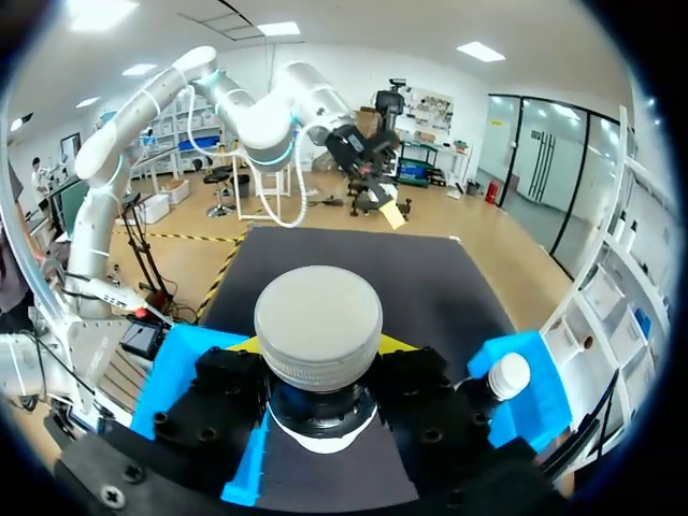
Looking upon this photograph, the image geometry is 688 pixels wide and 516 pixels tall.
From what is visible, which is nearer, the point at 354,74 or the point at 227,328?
the point at 227,328

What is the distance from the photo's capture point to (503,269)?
6.083ft

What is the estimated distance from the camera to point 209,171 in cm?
247.9

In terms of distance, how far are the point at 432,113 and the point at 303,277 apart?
15.288ft

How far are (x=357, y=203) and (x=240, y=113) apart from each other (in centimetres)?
209.1

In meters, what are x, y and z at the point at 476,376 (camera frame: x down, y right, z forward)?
(0.218, 0.253, 0.293)

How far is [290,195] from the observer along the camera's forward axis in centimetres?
284.6

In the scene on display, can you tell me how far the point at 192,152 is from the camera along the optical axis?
10.827 feet

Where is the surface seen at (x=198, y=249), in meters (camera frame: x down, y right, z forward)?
(-0.018, -1.164, 1.745)

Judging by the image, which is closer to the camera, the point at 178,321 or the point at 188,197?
the point at 178,321

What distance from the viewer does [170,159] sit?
10.490 ft

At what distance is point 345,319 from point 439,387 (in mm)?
44

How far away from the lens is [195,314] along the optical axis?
1.209 metres

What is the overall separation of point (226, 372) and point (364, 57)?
4.478 meters

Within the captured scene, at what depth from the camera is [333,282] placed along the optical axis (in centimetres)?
8.3

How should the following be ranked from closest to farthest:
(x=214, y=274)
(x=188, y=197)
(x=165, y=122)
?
(x=214, y=274) → (x=188, y=197) → (x=165, y=122)

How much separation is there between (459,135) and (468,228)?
2.461 metres

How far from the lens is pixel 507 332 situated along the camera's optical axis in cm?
37.9

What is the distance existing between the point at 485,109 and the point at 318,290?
5327mm

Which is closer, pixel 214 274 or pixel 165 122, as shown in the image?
pixel 214 274

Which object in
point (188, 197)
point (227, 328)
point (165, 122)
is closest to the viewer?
point (227, 328)

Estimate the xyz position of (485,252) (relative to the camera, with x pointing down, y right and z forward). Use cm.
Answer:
(0.1, 168.3, 209.1)

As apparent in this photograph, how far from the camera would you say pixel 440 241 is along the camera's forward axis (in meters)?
0.674
